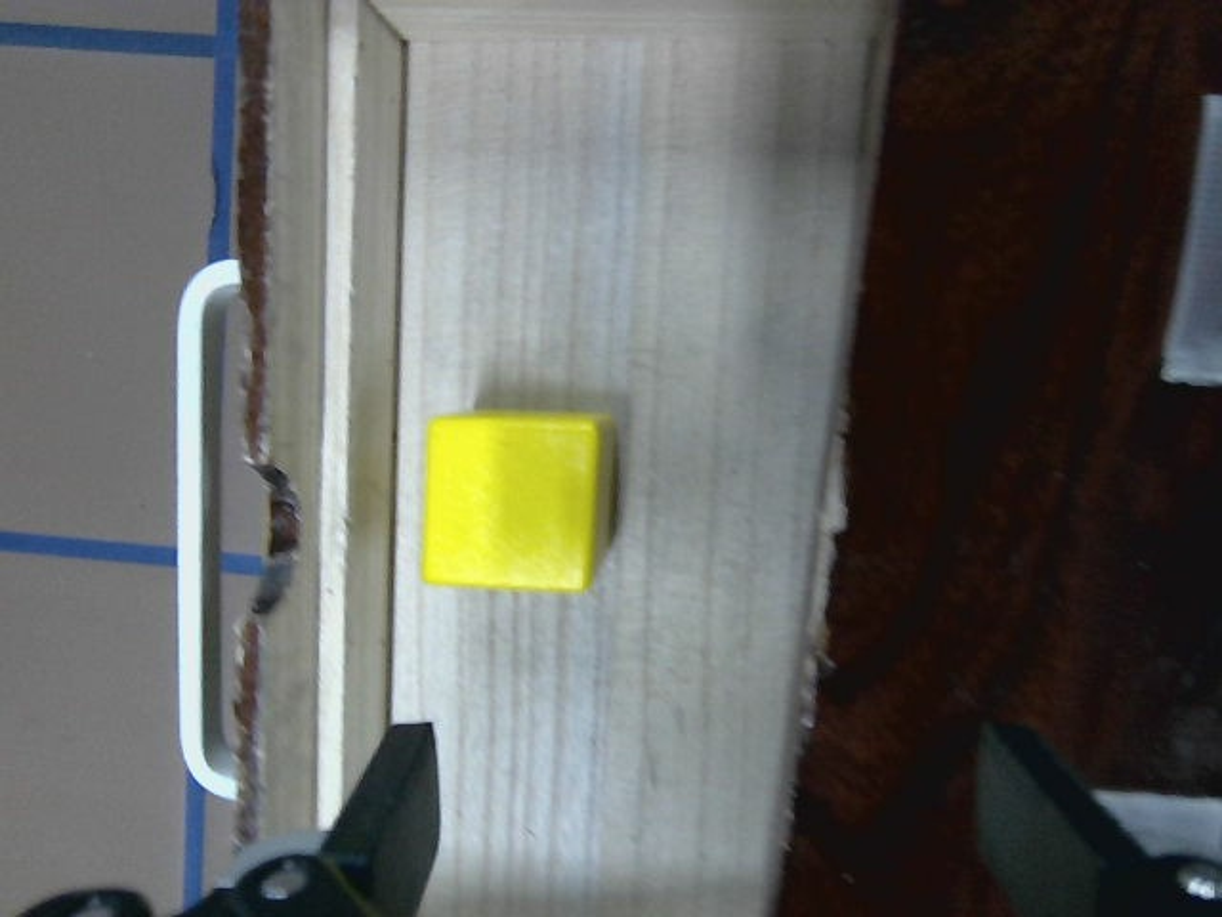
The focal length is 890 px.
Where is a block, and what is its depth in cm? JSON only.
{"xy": [520, 482], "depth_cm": 24.3}
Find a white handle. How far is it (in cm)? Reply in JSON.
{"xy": [214, 287], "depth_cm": 25.9}
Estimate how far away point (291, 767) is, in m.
0.248
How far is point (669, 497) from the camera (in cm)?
28.9
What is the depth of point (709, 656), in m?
0.293
